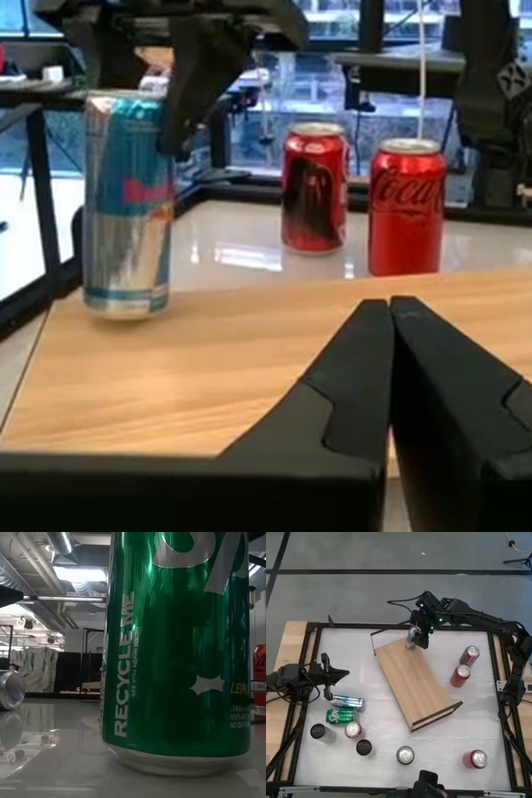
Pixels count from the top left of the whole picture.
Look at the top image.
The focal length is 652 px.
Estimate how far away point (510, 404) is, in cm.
6.9
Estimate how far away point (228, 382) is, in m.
0.340
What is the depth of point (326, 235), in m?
0.632
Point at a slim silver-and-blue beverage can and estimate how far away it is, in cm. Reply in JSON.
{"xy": [127, 205], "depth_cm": 37.1}
